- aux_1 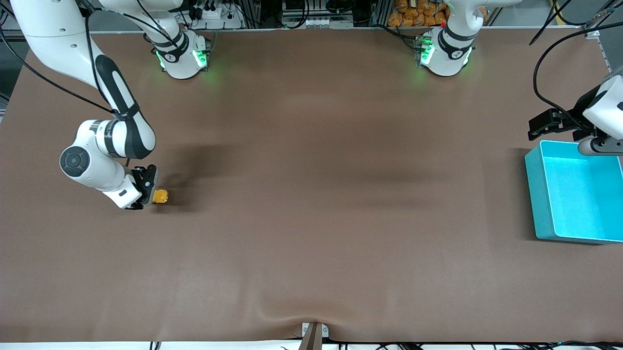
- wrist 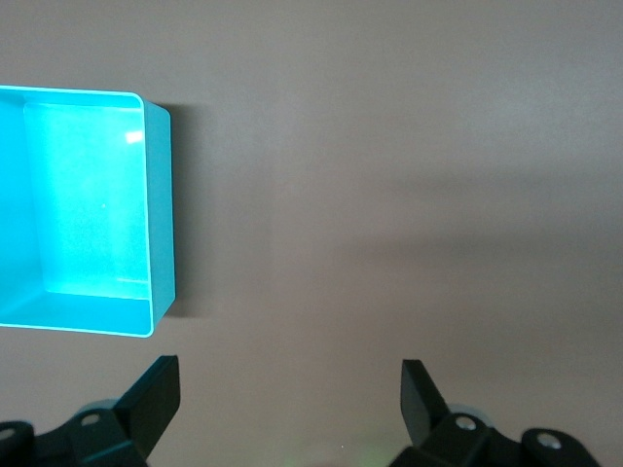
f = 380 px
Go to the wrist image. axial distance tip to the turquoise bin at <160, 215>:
36.7 cm
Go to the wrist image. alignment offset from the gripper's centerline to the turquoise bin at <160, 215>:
left 20.4 cm, up 6.1 cm
